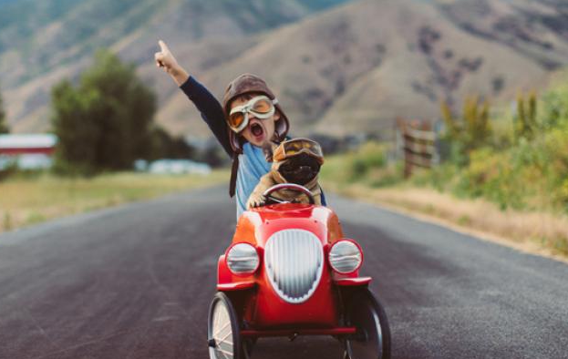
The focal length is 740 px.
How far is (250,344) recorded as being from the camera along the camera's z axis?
5012mm

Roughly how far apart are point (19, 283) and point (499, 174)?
37.6 ft

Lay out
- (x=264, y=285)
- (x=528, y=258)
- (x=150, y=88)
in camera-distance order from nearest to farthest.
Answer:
(x=264, y=285) < (x=528, y=258) < (x=150, y=88)

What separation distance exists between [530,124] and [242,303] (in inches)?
530

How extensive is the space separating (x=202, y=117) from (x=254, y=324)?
1.80 meters

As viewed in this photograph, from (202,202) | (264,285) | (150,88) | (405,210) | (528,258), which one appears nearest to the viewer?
(264,285)

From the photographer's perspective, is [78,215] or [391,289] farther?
[78,215]

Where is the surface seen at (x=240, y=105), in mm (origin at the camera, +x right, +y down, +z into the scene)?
(-313, -530, 5287)

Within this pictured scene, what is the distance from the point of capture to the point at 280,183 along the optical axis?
4.73 meters

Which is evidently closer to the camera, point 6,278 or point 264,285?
point 264,285

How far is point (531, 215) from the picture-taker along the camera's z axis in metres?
12.8

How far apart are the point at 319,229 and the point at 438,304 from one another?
280 cm

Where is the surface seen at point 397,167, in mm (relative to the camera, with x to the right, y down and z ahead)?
(4671, -504, 30575)

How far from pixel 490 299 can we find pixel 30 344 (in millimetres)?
4141

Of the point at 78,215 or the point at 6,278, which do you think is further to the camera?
the point at 78,215

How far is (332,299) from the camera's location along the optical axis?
14.6 feet

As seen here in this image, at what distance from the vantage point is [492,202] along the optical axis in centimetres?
1604

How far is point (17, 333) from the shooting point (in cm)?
595

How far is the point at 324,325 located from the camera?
4431 mm

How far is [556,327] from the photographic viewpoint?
5729 millimetres

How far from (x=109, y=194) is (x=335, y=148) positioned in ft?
156

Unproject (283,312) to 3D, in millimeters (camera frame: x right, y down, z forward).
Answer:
(-6, 778, 4342)

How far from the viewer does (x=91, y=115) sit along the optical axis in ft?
170
